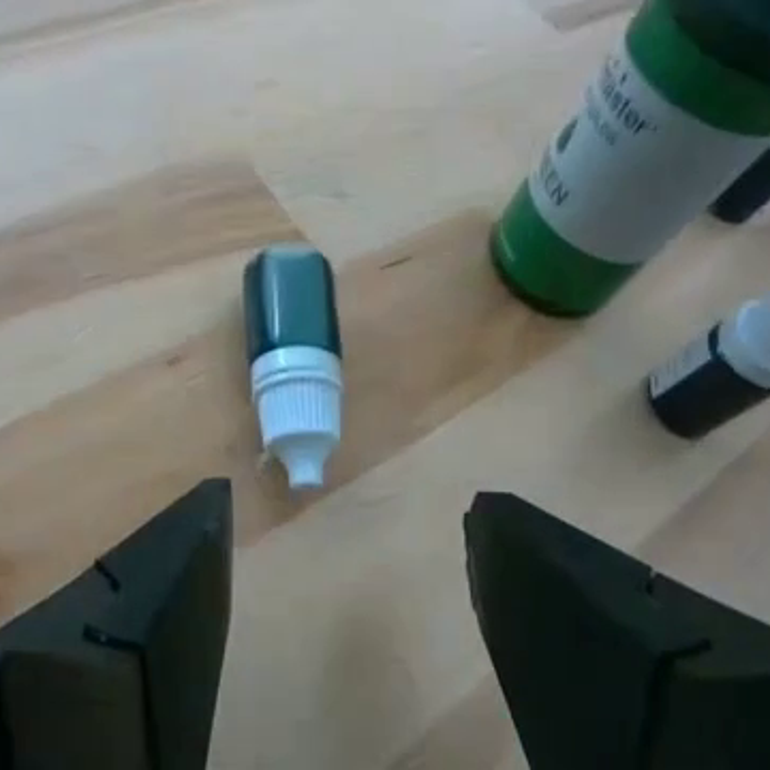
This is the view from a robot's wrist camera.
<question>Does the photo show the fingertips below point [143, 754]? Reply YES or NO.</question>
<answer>NO.</answer>
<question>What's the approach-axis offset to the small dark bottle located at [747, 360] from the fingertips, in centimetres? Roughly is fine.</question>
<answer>The small dark bottle located at [747, 360] is 3 centimetres ahead.</answer>
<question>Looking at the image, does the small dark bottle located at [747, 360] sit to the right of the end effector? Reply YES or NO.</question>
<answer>YES</answer>
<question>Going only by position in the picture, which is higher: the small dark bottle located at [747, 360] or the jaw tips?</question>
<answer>The small dark bottle located at [747, 360] is higher in the picture.</answer>
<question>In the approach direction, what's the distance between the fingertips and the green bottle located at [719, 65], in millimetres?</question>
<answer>Roughly 26 millimetres ahead of the tips.</answer>
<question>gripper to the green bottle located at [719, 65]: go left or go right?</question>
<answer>That's right.</answer>
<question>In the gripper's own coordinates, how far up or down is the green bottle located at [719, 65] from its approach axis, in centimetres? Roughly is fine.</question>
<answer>The up/down offset of the green bottle located at [719, 65] from the tool axis, in the gripper's own frame, is 7 centimetres up.</answer>
